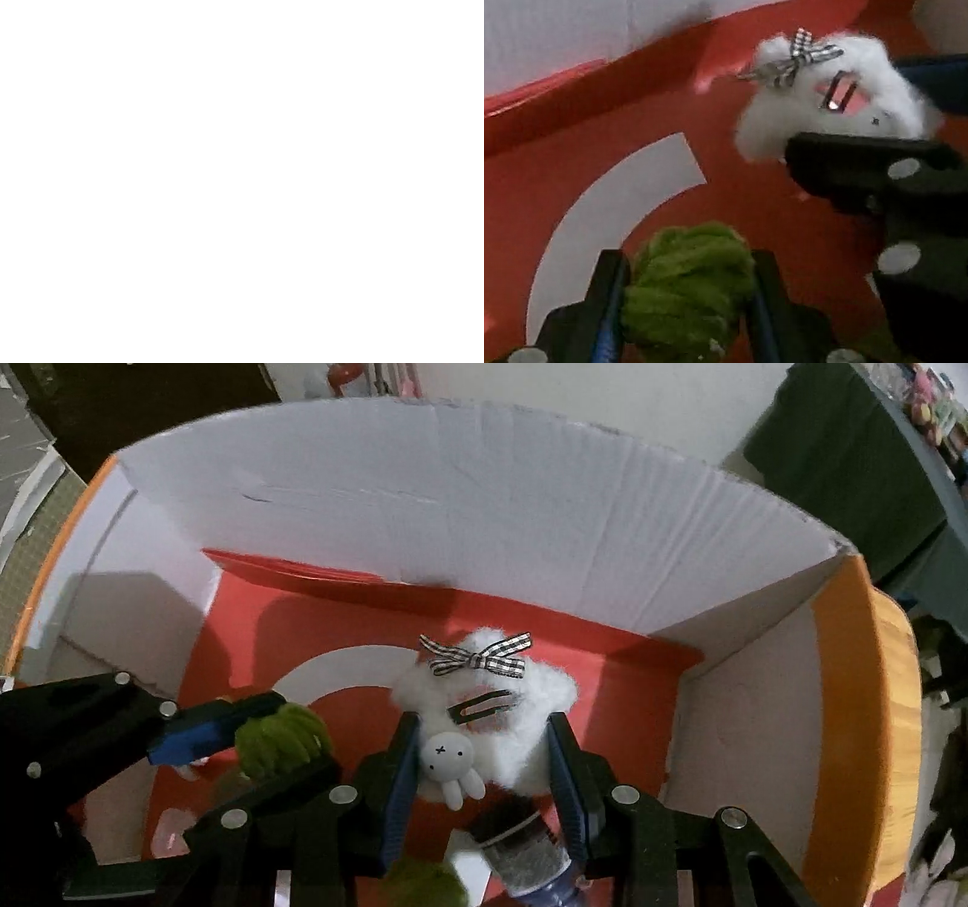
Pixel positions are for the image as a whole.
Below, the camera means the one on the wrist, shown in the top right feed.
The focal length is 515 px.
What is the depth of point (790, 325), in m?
0.089
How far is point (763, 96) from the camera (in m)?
0.148
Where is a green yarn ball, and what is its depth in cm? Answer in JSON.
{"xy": [685, 313], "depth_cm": 10.1}
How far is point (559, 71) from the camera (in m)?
0.151
